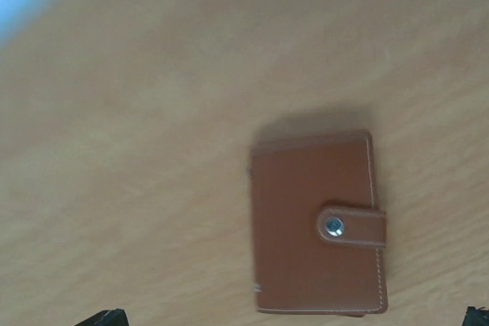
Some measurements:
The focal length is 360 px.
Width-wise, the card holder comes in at 3 inches.
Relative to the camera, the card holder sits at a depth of 8 inches.
